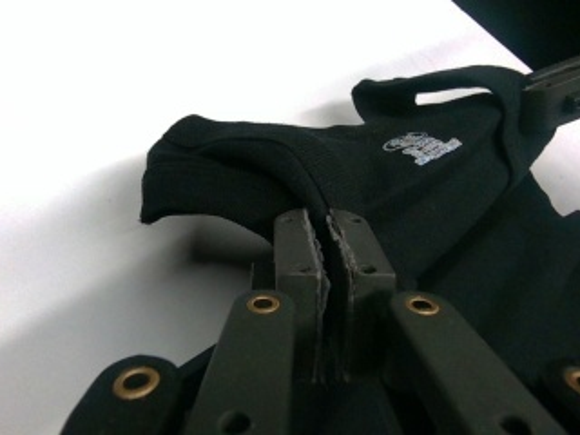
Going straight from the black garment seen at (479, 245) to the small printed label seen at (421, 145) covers 0.095 metres.
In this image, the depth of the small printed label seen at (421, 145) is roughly 0.192 metres.
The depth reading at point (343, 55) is 0.325 metres.
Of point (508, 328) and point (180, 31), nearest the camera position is point (508, 328).
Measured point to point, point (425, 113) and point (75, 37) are 0.203 metres apart.
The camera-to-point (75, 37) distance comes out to 0.224 metres.
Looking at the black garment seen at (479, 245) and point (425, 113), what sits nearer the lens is point (425, 113).
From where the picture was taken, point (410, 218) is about 0.169 metres away.
